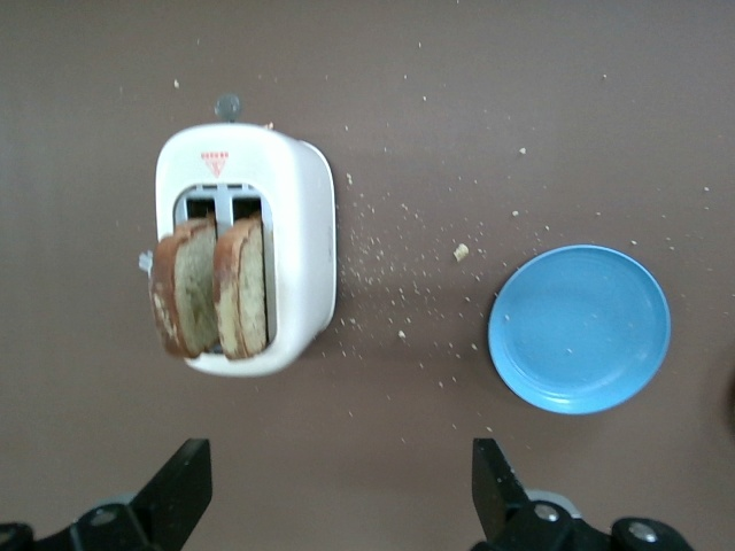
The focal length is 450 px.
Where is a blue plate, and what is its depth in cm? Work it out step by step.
Pixel: (580, 332)
Opposite edges: (489, 329), (670, 329)
Apparent size = 670 − 489 = 181 px
Real size ≈ 19.7 cm
Depth = focal length × real size / apparent size = 450 × 19.7 / 181 = 49.0 cm
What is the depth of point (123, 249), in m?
0.562
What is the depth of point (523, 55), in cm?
47.8
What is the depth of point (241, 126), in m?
0.368
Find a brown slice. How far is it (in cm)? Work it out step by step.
Pixel: (182, 270)
Opposite edges: (181, 223), (184, 356)
Apparent size = √((184 − 181)² + (356 − 223)²) = 133 px
Real size ≈ 10.3 cm
Depth = focal length × real size / apparent size = 450 × 10.3 / 133 = 34.8 cm
